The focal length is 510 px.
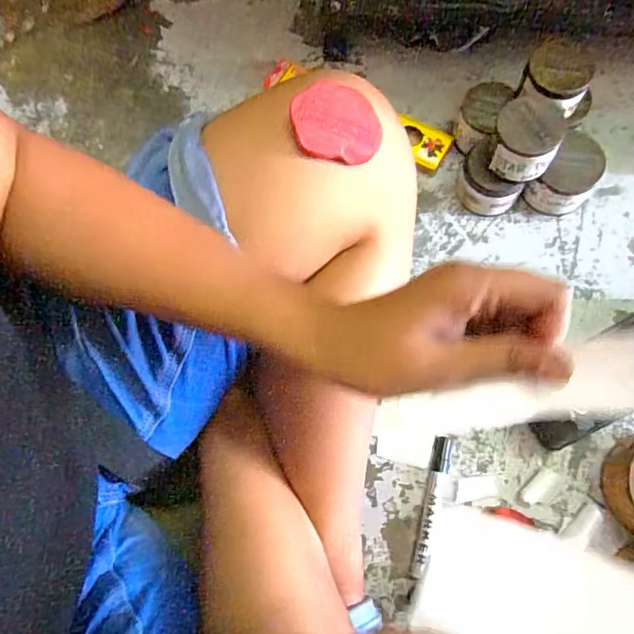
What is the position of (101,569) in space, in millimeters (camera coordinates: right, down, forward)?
(-153, 181, 356)

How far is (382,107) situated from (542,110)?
22.8 centimetres

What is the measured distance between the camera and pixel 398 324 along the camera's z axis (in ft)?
0.795

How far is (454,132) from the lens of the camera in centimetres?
62.3

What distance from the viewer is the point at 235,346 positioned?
412mm

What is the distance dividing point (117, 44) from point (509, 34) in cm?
49.7

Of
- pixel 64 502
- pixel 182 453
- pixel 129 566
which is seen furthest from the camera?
pixel 182 453

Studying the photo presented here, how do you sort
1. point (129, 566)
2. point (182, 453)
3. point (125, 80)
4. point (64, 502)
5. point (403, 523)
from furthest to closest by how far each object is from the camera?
point (125, 80) → point (403, 523) → point (182, 453) → point (129, 566) → point (64, 502)

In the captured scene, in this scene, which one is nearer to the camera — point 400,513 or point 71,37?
point 400,513

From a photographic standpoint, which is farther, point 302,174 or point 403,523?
point 403,523

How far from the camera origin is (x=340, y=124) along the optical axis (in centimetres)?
33.4

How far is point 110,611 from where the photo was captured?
0.334m

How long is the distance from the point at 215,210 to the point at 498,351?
20.5 cm

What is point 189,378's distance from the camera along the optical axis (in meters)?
0.383

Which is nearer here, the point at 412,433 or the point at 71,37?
the point at 412,433

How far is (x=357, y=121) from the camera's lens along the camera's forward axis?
33.6 cm

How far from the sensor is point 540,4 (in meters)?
0.589

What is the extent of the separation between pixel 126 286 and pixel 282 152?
0.455 ft

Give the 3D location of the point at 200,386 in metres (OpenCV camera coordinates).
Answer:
(-0.090, 0.056, 0.399)

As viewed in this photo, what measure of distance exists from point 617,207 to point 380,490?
1.358 ft

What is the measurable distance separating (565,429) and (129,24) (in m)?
0.732

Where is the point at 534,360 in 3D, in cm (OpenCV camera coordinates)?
(10.1, 2.1, 23.1)

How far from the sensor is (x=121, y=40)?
0.703 m
